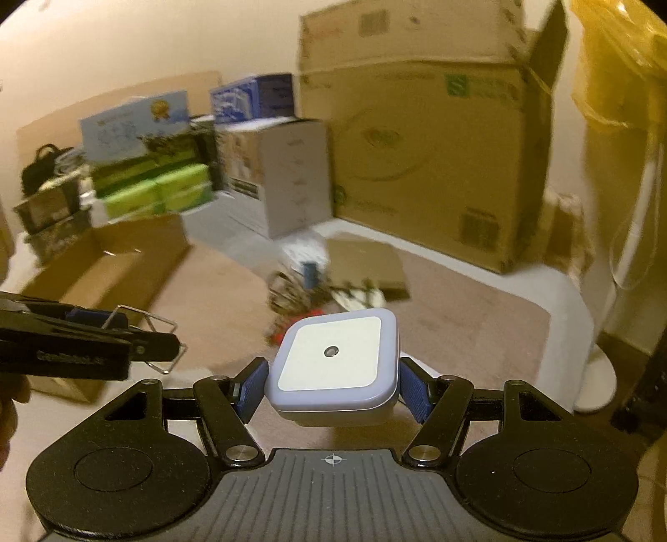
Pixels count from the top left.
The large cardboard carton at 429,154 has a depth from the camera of 37.0 cm.
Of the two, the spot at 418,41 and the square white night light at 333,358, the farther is the spot at 418,41.
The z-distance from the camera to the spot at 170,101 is 56.3 cm.
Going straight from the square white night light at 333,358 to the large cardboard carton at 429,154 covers 33.9 cm.
